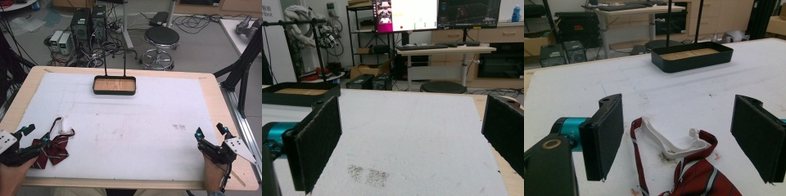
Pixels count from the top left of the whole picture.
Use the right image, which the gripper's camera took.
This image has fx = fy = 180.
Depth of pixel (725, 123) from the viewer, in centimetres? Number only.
25
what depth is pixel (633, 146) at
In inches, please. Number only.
9
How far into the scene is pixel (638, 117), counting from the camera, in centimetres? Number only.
27
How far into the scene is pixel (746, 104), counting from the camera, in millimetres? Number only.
91
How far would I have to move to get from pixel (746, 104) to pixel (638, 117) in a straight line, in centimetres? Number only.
19
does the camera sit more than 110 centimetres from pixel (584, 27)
yes
